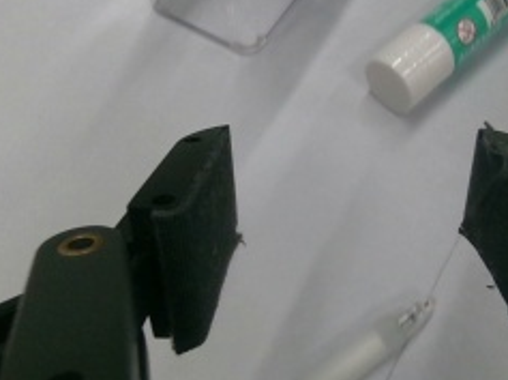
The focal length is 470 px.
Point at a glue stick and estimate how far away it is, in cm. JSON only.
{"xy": [423, 54], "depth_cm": 17.7}
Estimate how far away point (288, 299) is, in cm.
16.9
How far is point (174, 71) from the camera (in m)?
0.20
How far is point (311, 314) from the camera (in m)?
0.17
